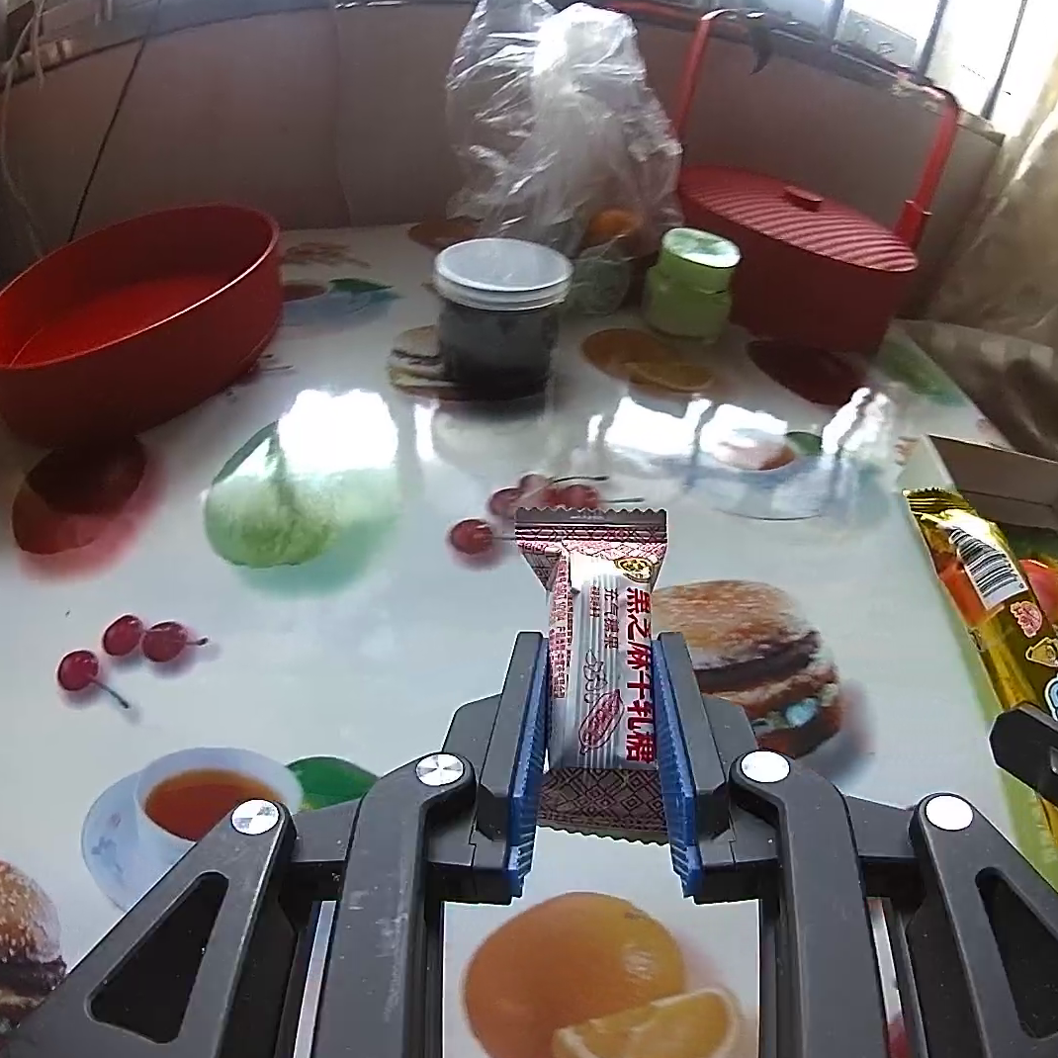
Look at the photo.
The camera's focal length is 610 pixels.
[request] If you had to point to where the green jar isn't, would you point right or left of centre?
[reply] Left
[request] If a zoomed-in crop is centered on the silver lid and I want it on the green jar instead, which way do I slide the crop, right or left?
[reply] Right
